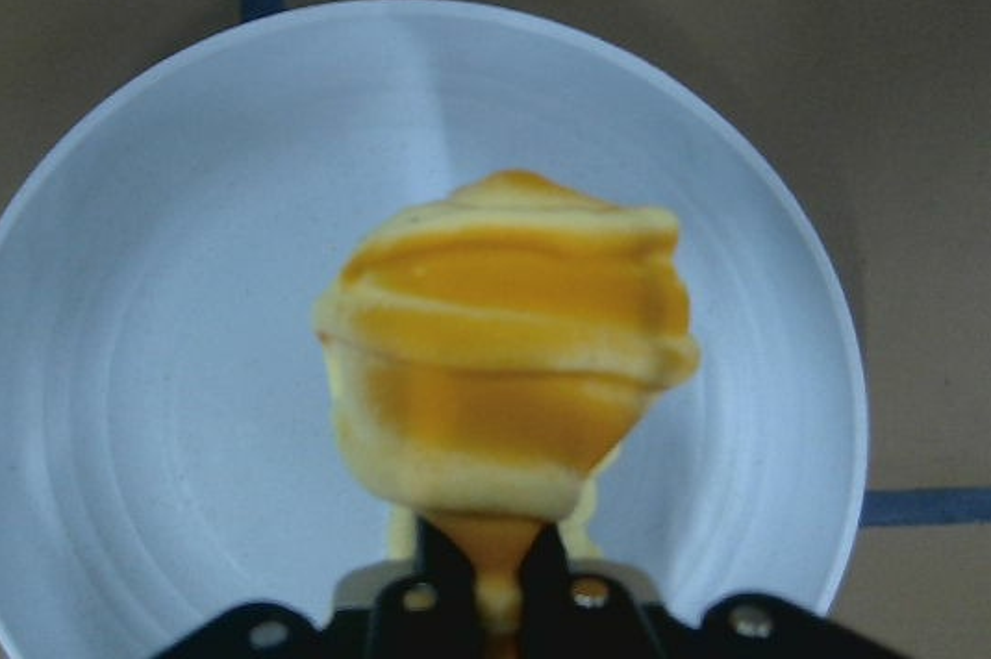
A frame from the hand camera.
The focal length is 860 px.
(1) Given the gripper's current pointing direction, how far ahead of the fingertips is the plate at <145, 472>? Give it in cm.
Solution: 4.6
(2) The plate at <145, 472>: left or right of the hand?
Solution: left
